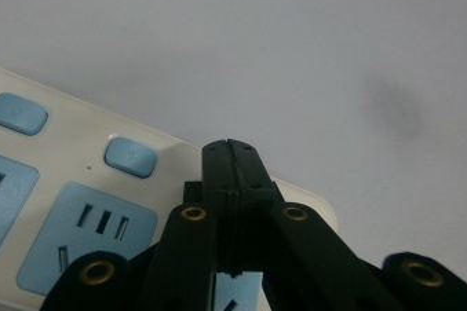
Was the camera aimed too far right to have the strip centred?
yes

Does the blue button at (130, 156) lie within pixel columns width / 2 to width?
no

